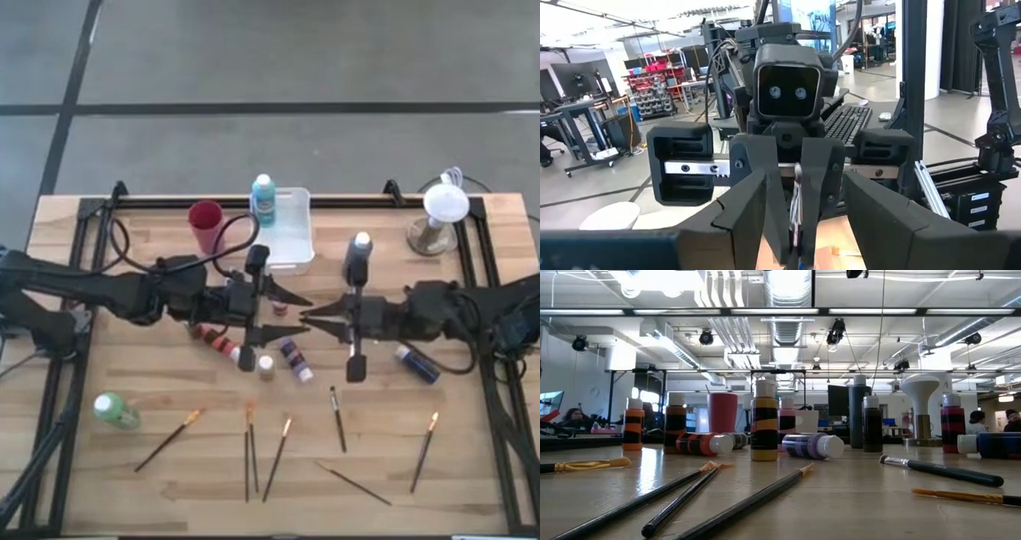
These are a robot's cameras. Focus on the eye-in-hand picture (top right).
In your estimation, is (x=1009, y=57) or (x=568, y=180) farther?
(x=568, y=180)

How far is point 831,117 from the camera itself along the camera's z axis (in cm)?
101.9

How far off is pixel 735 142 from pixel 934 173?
26.65 inches

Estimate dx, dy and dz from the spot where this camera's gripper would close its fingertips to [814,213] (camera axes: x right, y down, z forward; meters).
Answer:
(0.006, 0.020, 0.016)

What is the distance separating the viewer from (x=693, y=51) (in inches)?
211.39

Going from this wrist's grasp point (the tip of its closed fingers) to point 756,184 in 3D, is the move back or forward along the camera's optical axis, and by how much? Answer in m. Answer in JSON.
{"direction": "back", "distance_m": 0.021}

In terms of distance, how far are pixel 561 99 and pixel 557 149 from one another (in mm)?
1130

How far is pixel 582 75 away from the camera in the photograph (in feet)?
10.936

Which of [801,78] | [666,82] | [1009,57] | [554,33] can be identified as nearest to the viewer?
[801,78]

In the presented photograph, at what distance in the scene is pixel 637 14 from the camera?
4.623 m

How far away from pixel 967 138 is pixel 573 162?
5.153 m

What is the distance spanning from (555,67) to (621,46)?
1995mm

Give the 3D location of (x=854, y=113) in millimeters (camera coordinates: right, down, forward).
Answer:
(308, -106, 1054)

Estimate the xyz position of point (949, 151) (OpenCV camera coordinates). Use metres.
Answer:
(1.741, 0.144, 2.522)

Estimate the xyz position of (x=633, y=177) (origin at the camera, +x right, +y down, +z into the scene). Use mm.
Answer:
(-1841, 493, 2968)

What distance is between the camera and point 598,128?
355.2cm

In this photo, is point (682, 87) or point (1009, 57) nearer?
point (1009, 57)

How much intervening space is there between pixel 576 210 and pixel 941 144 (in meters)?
3.898

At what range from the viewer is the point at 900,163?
0.595 feet

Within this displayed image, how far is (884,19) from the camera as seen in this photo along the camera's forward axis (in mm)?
5167

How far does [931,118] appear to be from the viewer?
131.61 inches

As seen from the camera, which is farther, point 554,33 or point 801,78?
point 554,33

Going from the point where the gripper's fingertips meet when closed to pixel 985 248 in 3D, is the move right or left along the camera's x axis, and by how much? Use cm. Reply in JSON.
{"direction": "right", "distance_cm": 2.3}

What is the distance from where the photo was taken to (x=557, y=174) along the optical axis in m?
3.362

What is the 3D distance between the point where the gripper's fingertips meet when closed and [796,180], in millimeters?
39

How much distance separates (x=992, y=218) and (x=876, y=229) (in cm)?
77.9

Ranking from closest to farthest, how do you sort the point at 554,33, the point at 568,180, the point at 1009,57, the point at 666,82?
the point at 1009,57, the point at 568,180, the point at 554,33, the point at 666,82
